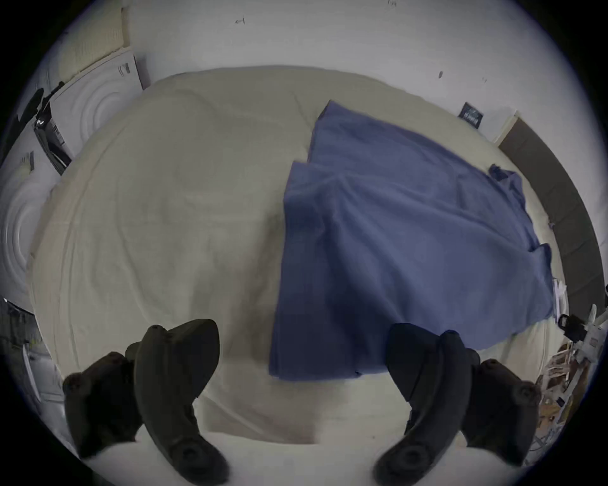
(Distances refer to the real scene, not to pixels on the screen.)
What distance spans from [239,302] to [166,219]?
0.104 m

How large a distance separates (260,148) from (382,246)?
16.3cm

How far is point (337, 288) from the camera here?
137 mm

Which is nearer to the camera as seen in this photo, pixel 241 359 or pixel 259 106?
pixel 241 359

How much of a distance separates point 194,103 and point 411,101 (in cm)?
65.4

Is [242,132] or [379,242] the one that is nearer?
[379,242]

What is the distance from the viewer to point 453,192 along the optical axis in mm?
210

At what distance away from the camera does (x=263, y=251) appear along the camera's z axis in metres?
0.129

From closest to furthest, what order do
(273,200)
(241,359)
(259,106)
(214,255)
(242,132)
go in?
(241,359) < (214,255) < (273,200) < (242,132) < (259,106)

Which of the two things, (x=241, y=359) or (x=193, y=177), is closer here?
(x=241, y=359)

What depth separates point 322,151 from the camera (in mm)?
180

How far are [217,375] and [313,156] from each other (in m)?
0.211

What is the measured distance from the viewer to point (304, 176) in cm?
16.1

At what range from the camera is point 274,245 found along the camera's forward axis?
5.19 inches

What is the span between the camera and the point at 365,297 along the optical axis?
0.133m

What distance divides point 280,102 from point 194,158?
18.5 cm

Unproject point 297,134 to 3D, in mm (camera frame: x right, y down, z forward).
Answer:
(-9, -134, 195)

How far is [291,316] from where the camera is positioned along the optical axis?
0.417 ft

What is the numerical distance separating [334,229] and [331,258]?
26 mm

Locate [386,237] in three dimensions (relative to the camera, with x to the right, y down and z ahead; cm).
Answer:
(7.9, -0.6, 16.2)

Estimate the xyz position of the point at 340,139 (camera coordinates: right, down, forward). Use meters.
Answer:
(0.043, -0.124, 0.188)

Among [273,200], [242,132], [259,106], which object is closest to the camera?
[273,200]

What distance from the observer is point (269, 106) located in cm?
23.4
